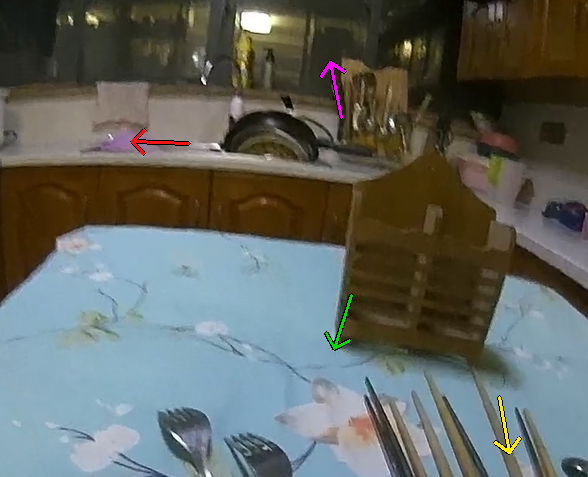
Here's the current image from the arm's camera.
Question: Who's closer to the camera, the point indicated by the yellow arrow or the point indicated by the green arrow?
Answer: point indicated by the yellow arrow

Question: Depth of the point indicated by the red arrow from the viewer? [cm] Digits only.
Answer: 173.0

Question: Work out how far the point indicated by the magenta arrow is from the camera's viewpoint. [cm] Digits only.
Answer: 234.2

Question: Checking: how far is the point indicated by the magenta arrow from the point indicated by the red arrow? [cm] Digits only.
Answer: 112.8

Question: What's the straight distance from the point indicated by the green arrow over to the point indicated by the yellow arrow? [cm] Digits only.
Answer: 17.8

